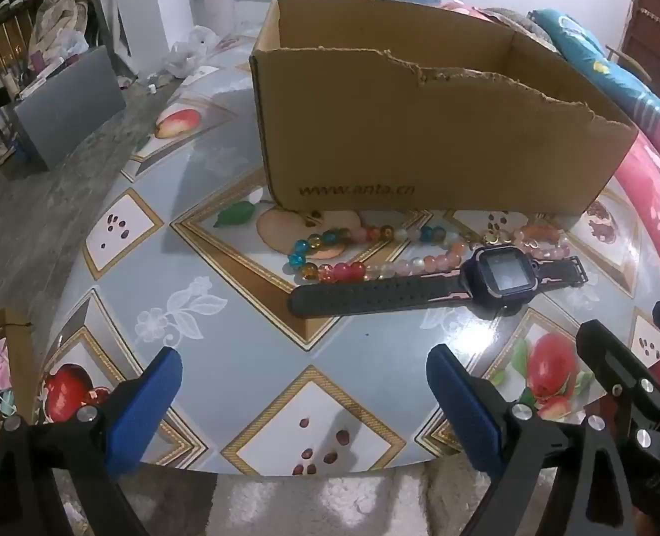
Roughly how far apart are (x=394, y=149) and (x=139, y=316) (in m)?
0.184

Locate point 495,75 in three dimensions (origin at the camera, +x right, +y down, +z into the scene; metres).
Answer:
(0.089, -0.099, 0.120)

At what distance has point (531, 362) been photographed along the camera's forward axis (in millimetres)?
158

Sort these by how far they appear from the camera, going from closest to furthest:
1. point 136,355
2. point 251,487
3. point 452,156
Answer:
point 251,487, point 136,355, point 452,156

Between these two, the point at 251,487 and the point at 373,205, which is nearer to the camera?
the point at 251,487

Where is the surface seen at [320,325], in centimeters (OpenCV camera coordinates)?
(-0.5, 3.2, 16.8)

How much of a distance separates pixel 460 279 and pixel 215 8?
2205 mm

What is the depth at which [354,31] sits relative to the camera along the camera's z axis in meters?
0.264

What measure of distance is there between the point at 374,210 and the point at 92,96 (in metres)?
1.598

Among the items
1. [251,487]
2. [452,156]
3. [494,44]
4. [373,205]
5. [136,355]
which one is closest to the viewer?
[251,487]

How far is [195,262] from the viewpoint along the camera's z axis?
184mm

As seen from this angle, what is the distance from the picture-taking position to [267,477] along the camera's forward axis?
12.6 cm

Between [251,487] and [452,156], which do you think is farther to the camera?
[452,156]

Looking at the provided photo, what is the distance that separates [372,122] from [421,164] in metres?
0.046

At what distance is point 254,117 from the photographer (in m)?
0.275

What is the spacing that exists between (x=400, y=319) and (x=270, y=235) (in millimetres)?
98

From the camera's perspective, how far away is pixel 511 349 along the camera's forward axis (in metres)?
0.163

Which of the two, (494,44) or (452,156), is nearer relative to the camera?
(452,156)

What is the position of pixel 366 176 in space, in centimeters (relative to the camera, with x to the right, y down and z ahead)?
(2.3, -5.7, 18.5)

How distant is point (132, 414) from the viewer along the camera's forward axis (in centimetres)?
6.6

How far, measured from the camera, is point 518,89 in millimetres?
124

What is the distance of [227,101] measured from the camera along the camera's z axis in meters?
0.294

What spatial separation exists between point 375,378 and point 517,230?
0.164 meters
